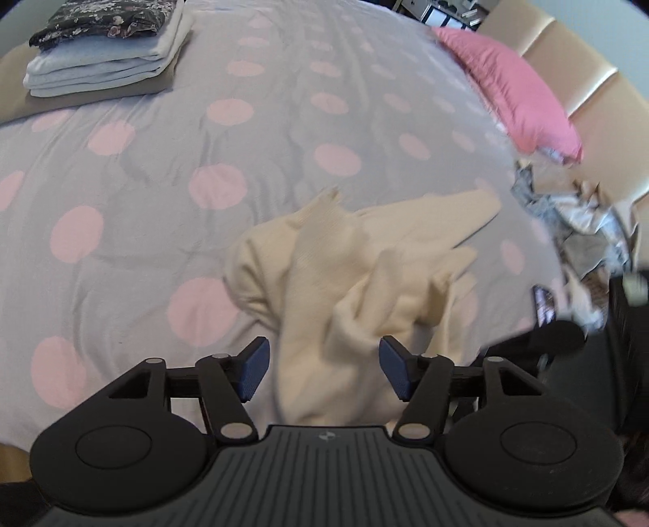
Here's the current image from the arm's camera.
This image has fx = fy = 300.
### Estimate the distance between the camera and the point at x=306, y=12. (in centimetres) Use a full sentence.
Looking through the camera, the point at x=306, y=12 is about 69.8 cm away.

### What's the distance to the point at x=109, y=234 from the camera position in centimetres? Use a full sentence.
The depth of the point at x=109, y=234 is 25.5 cm.

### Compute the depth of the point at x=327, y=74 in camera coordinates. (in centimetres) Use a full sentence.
From where the picture was taken, the point at x=327, y=74 is about 51.9 cm away.

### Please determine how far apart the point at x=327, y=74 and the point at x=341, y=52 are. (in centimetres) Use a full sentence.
Measured in 3D, the distance from the point at x=327, y=74 to the point at x=341, y=52 is 16.1 cm.

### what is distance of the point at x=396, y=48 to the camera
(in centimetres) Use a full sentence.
From the viewpoint of this photo, the point at x=396, y=48 is 75.6 cm away.

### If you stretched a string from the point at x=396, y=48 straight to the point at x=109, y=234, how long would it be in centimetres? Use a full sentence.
The 3D distance between the point at x=396, y=48 and the point at x=109, y=234 comes to 95.1 cm.

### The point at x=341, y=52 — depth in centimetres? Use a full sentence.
The range from the camera to the point at x=341, y=52 is 59.9 cm.

